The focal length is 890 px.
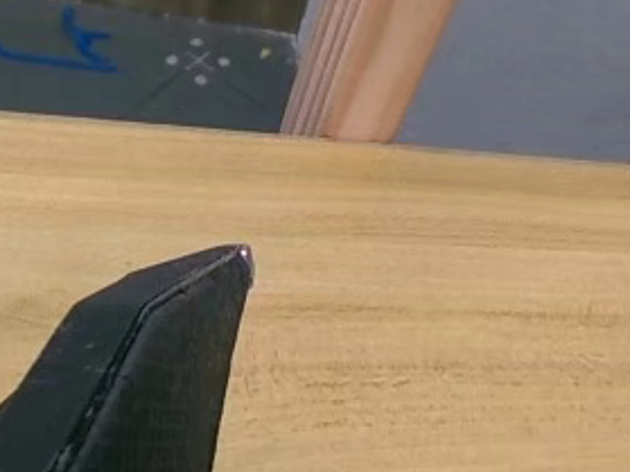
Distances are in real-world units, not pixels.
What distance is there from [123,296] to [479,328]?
13.0 cm

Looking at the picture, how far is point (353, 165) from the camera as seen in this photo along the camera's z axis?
0.735ft

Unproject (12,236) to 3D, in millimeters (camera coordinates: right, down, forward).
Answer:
(-62, 0, 199)

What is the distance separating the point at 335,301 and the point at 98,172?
2.41 inches

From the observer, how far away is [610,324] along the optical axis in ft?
0.69

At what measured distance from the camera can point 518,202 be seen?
0.741 feet

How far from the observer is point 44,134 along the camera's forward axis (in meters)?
0.21

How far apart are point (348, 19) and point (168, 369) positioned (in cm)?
16.7

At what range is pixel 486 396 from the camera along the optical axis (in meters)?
0.19

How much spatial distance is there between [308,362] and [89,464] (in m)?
0.12

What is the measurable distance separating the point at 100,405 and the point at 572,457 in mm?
142

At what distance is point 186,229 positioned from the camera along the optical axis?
20.7cm

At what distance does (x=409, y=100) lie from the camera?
9.37 inches

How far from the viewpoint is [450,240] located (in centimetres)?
21.5

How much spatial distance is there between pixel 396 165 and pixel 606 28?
1.414ft

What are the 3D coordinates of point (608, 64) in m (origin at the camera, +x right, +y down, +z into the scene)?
(0.214, -0.126, 0.617)

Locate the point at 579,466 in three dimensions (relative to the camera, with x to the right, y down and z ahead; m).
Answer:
(0.057, 0.050, 0.189)

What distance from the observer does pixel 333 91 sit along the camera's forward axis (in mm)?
235
